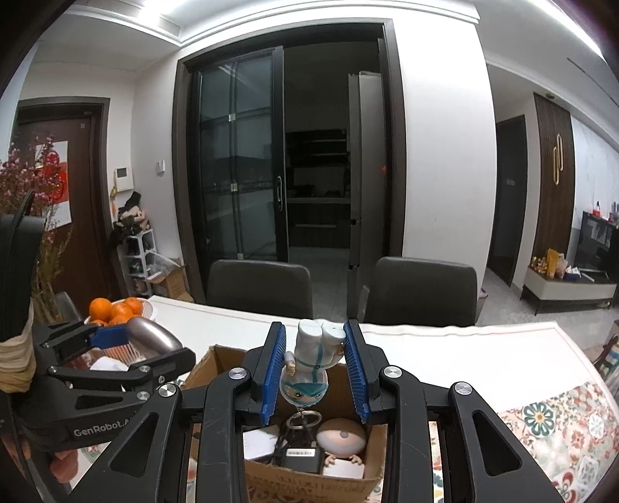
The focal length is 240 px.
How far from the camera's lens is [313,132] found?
294.8 centimetres

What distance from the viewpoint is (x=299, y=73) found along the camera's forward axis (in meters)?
2.344

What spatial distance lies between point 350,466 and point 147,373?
278mm

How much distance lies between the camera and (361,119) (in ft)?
4.252

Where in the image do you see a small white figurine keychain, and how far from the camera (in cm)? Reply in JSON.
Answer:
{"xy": [310, 368], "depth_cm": 10.7}

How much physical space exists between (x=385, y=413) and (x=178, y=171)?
1.832 meters

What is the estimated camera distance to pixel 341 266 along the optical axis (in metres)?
2.866

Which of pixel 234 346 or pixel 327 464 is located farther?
pixel 234 346

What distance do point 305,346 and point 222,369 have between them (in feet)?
0.893

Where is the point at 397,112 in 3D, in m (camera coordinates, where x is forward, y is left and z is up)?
(1.036, -0.456, 0.833)

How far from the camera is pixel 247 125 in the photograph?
4.354ft

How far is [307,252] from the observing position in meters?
3.392

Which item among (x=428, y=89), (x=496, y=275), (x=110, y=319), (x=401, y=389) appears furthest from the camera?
(x=496, y=275)

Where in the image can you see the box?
(310, 482)

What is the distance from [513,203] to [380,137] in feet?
7.408

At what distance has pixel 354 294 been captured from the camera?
1745 mm

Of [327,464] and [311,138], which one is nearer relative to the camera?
[327,464]

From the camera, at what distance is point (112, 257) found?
1.433 m

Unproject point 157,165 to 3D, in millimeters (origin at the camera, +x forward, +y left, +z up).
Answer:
(1425, 1194, 776)
